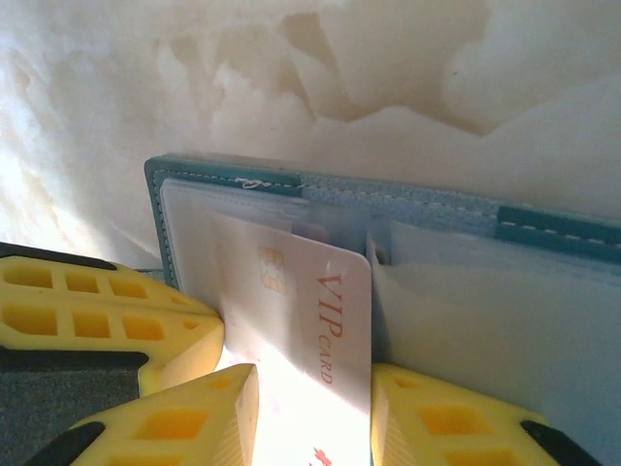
* **the pale pink VIP card forward separation from the gripper tips along the approach axis (cm):** 0.7
* **jaw alignment to the pale pink VIP card (cm; count left and down as positive):** 0.4, -2.1
